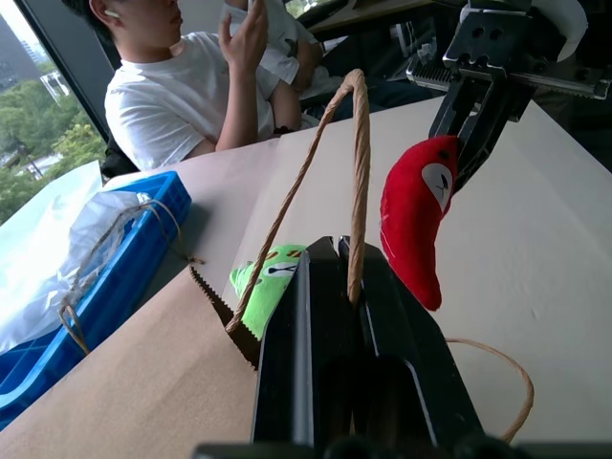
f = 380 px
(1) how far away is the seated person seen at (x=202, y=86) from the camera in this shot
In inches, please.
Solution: 33.6
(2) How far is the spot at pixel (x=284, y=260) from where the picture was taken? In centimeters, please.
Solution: 32.2
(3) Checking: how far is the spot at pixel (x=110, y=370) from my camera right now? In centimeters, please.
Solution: 16.0
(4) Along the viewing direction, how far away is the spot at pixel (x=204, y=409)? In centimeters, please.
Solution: 12.7
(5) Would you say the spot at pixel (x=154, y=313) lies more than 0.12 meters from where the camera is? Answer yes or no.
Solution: Yes.
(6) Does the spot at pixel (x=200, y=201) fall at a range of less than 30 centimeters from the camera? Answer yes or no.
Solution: No.
